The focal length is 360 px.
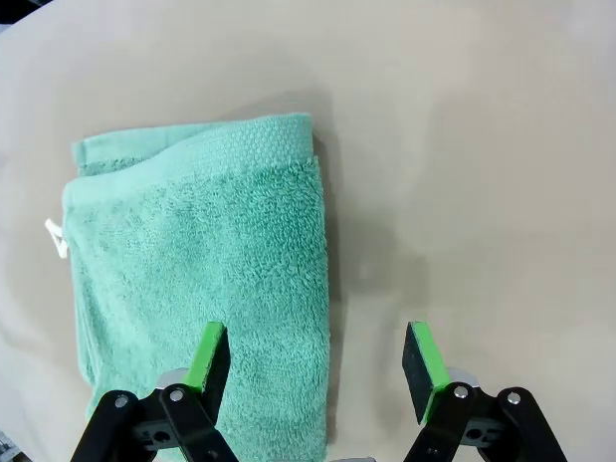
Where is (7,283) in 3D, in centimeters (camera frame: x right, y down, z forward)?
(-30.9, 5.2, 27.4)

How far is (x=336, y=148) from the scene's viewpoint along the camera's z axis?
0.522ft

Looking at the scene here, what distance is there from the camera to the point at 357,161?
0.16 meters

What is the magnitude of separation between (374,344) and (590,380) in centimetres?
12.3

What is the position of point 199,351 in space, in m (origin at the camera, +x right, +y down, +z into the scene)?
(-0.038, 0.042, 0.118)

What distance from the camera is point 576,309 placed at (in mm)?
135

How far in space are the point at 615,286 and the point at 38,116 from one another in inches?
15.55

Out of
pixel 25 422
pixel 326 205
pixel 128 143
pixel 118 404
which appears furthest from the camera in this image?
pixel 25 422

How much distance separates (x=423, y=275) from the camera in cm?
15.6

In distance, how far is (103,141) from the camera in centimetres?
19.8

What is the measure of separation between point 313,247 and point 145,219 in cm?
8.3

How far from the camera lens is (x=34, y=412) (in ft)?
1.03

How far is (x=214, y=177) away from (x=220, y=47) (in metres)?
0.08

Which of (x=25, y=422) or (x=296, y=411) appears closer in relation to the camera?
(x=296, y=411)

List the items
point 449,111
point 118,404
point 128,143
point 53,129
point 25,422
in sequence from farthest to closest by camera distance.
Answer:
point 25,422 > point 53,129 > point 128,143 > point 449,111 > point 118,404

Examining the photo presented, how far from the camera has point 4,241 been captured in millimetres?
264

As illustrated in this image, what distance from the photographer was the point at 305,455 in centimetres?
15.9

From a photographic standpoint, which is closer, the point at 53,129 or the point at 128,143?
the point at 128,143

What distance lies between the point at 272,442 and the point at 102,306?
13.0cm

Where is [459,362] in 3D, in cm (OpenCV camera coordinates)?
(7.4, 6.4, 15.6)

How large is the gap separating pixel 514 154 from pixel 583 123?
0.04 metres

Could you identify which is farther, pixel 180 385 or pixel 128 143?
pixel 128 143

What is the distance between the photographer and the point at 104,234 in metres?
0.17
